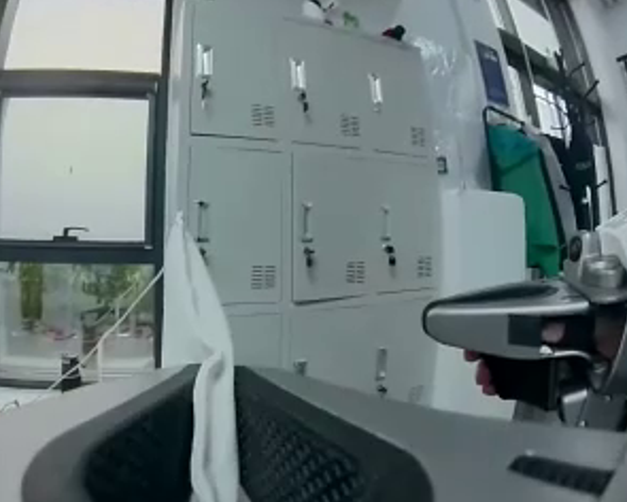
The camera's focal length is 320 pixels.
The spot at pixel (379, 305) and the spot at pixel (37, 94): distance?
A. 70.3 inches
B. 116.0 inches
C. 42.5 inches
A
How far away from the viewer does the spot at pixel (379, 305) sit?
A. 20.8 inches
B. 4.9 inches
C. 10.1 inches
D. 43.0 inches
D
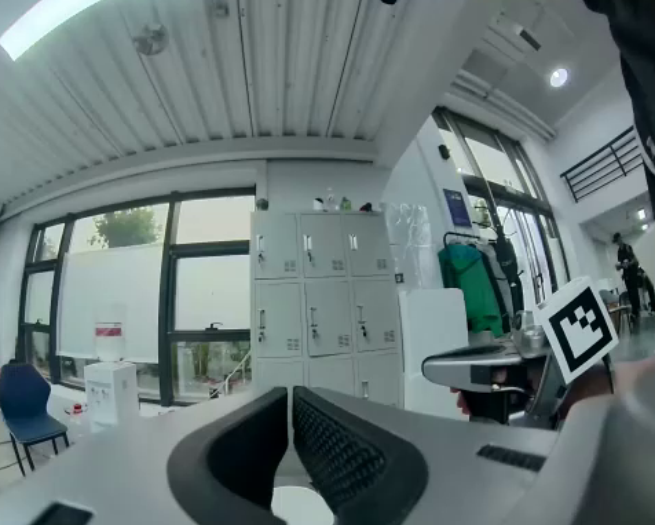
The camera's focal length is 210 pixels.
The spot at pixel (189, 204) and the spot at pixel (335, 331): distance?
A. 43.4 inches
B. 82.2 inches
B
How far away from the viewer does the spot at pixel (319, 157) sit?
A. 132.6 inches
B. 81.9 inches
B
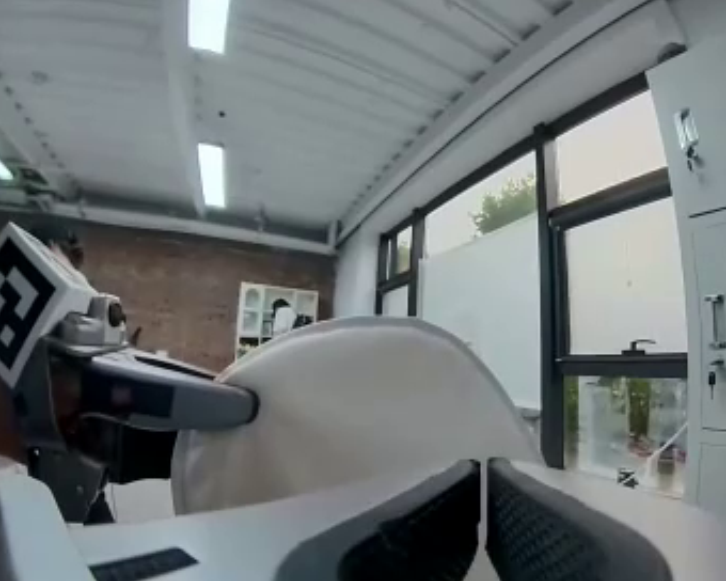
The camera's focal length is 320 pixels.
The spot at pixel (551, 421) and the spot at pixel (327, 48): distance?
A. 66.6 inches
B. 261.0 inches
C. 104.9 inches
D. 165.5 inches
C
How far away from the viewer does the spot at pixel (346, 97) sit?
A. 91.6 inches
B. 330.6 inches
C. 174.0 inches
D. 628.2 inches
A
